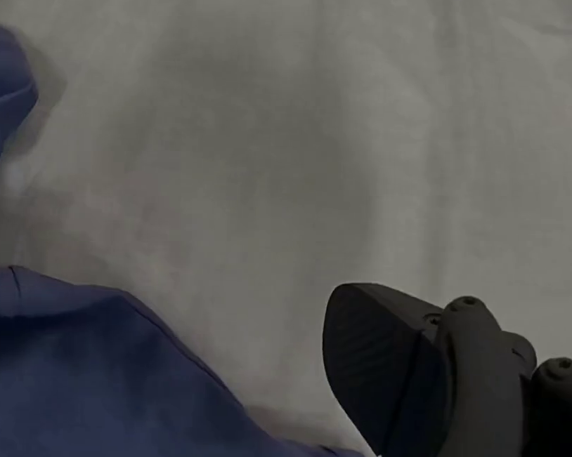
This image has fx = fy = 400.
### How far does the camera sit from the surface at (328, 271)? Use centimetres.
That's 16.4 cm.

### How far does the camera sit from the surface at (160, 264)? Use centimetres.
13.5 cm or so.

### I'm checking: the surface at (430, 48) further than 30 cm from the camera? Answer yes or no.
No

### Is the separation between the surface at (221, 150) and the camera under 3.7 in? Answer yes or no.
No

